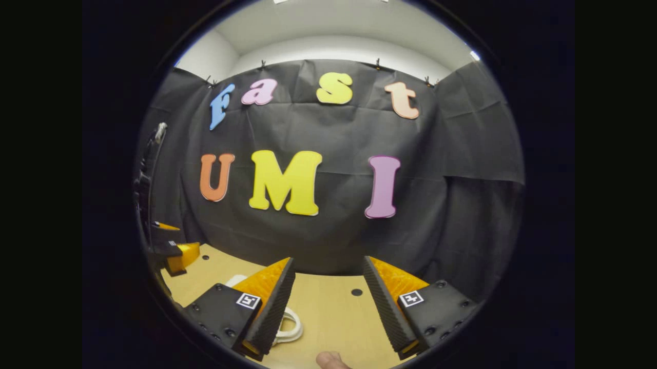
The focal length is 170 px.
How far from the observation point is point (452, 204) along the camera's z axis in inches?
30.57

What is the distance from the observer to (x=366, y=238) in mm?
779

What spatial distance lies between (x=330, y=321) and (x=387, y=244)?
500 millimetres

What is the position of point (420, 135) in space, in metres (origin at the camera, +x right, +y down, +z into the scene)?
(0.482, -0.380, 0.715)

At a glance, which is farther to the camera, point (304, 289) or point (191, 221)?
point (191, 221)

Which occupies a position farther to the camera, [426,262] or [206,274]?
[426,262]

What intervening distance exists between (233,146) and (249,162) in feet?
0.567

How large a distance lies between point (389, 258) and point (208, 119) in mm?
1474

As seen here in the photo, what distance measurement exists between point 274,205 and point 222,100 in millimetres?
890

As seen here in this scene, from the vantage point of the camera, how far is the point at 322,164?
0.739 m

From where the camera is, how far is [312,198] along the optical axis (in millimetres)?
754

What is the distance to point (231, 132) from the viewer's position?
0.779 meters

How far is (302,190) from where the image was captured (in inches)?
29.49

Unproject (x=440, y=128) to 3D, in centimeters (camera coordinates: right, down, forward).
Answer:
(68.5, -48.7, 76.3)

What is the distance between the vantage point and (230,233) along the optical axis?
33.09 inches

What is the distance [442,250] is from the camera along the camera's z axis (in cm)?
79.6

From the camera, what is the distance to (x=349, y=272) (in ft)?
2.658

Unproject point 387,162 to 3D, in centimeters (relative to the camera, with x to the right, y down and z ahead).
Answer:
(28.2, -19.6, 72.6)

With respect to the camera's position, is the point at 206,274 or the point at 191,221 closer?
the point at 206,274

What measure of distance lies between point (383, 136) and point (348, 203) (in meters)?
0.404

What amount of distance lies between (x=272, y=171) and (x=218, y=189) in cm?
38.5
